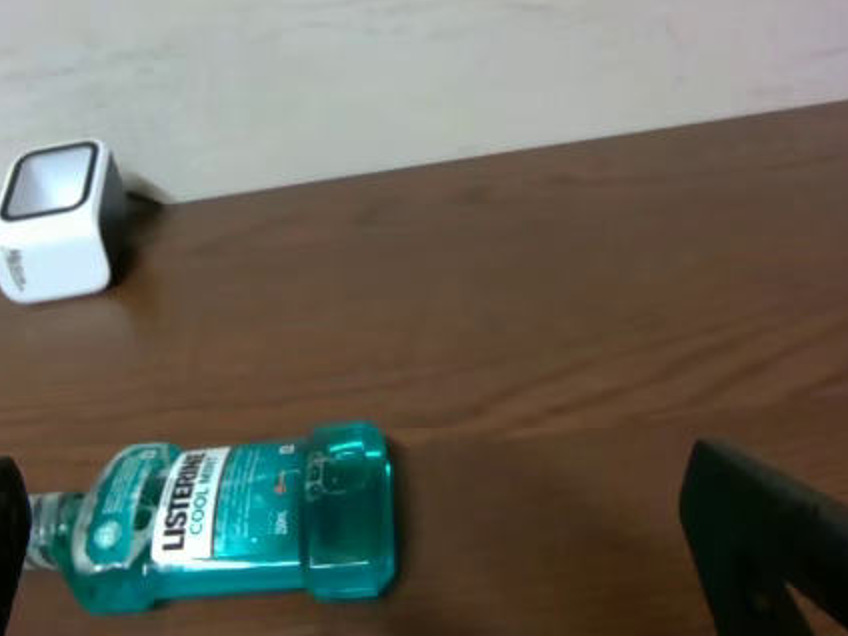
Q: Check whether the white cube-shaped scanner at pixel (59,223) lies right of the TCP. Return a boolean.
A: False
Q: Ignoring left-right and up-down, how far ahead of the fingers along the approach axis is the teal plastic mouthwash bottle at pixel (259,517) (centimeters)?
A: 11.7 centimeters.
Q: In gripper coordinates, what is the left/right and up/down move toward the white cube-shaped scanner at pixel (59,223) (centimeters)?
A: 20.7 centimeters left, 9.1 centimeters down.
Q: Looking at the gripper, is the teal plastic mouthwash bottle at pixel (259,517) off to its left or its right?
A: Left.
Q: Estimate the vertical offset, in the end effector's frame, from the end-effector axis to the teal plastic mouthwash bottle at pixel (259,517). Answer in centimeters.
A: 11.9 centimeters down.
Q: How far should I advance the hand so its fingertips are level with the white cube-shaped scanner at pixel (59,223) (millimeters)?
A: 370 millimeters.
